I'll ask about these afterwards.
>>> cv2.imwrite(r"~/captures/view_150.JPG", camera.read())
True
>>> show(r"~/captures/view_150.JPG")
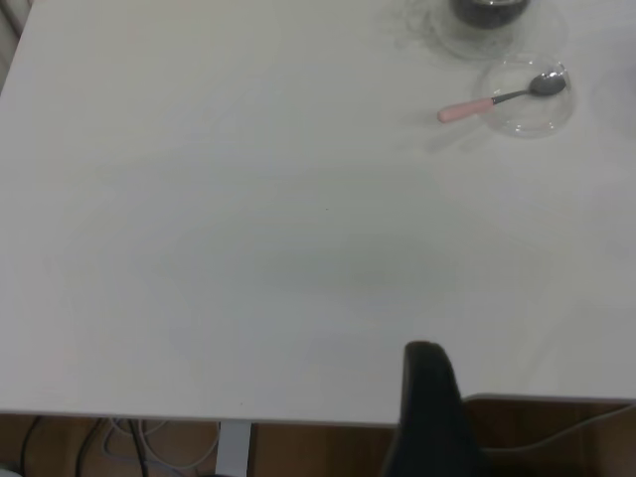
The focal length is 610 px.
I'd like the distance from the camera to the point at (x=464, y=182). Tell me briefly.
Depth: 536 millimetres.
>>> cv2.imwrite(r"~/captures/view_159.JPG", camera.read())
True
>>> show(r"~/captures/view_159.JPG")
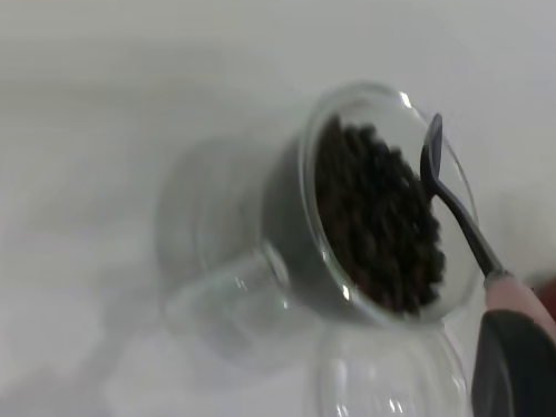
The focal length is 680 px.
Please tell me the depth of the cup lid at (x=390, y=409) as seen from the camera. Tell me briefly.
Estimated at 313 millimetres.
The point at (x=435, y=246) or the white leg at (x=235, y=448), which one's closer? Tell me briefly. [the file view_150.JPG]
The point at (x=435, y=246) is nearer the lens.
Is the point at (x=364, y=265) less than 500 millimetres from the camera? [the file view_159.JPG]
yes
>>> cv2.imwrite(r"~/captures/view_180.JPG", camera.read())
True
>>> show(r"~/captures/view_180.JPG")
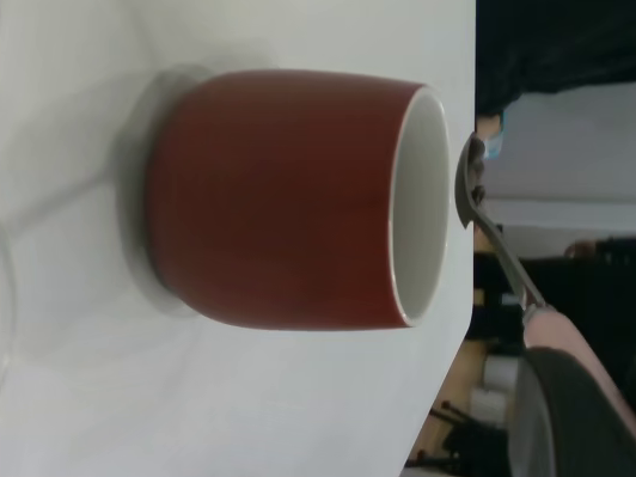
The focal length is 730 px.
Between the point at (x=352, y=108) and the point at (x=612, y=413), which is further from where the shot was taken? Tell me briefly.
The point at (x=352, y=108) sits farther back.
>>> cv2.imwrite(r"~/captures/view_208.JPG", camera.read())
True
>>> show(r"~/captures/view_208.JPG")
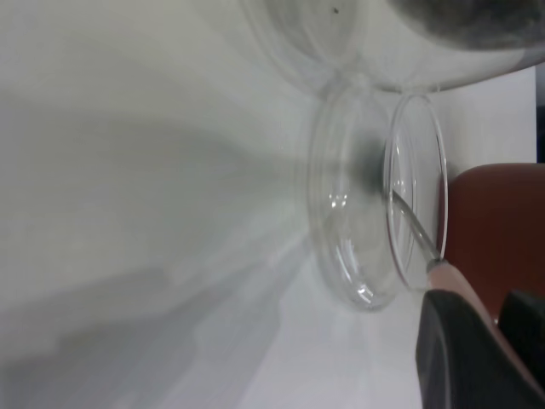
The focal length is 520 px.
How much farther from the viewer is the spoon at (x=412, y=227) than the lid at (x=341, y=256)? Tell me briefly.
66 millimetres more distance.
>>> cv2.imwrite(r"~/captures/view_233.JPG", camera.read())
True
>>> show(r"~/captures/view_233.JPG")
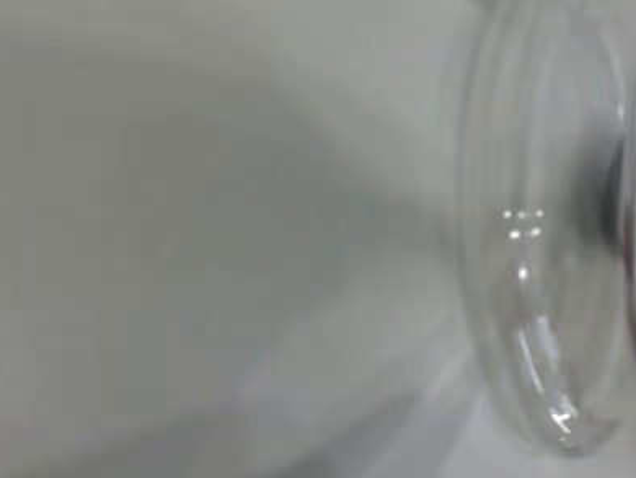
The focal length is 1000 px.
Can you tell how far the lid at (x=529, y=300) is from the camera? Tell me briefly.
It's roughly 172 millimetres from the lens.
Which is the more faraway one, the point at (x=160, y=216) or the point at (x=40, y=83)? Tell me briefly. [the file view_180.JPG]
My answer is the point at (x=160, y=216).
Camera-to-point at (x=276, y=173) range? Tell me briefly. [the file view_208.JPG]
The point at (x=276, y=173) sits about 158 millimetres away.
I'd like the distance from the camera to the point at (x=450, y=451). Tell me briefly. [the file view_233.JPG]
Somewhere near 152 millimetres.
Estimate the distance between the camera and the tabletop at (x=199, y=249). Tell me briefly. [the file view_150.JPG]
Somewhere near 523 millimetres.
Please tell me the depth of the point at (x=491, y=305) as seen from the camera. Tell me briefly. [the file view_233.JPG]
I'd say 159 millimetres.
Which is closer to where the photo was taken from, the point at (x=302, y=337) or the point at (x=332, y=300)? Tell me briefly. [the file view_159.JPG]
That would be the point at (x=332, y=300).
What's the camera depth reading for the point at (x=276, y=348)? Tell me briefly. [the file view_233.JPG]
That's 114 millimetres.
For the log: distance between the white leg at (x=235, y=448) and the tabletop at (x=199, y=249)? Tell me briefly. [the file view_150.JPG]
Just about 930 millimetres.
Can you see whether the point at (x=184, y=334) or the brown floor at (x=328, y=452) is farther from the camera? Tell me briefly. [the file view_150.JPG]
It's the brown floor at (x=328, y=452).
